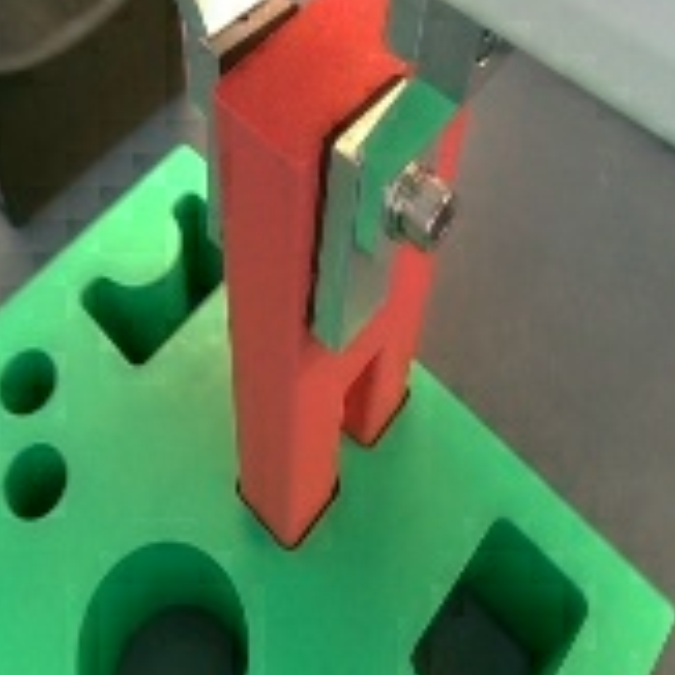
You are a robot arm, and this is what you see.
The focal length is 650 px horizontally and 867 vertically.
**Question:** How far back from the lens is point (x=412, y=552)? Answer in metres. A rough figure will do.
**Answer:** 0.21 metres.

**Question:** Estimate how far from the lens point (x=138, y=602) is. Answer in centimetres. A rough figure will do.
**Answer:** 22 centimetres.

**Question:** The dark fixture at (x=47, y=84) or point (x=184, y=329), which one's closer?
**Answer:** Point (x=184, y=329).

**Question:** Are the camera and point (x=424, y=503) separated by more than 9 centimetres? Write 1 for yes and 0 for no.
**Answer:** 1

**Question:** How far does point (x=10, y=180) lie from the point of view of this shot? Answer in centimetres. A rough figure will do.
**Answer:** 30 centimetres.

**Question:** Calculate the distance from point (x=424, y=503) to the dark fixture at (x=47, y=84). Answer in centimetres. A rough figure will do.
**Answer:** 22 centimetres.

